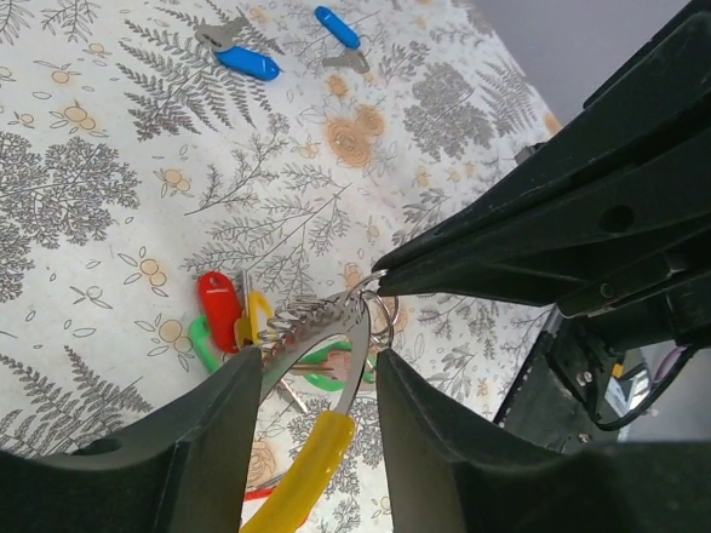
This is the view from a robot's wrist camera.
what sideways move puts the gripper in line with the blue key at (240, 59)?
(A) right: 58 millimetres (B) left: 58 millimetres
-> (B) left: 58 millimetres
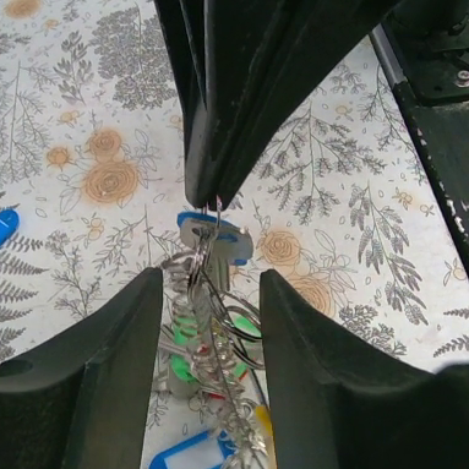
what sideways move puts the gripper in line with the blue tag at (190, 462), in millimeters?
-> Left: 12 millimetres.
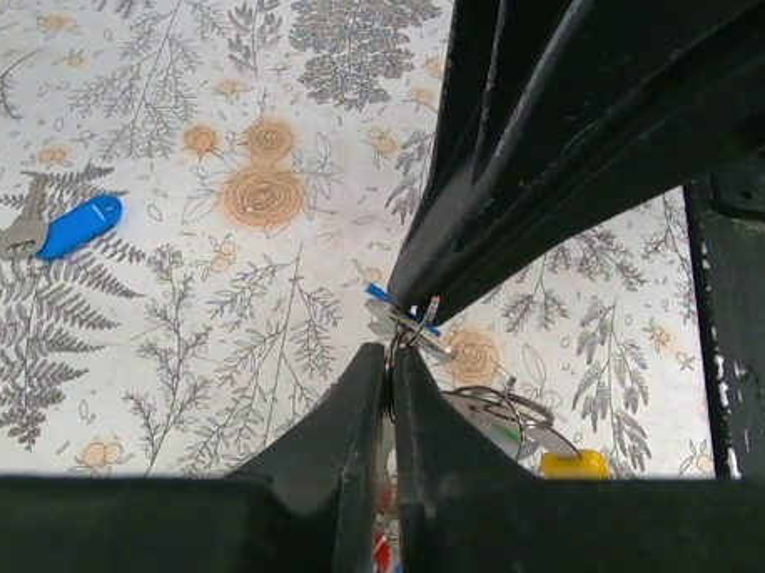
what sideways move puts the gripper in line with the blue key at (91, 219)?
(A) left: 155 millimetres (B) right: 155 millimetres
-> (A) left: 155 millimetres
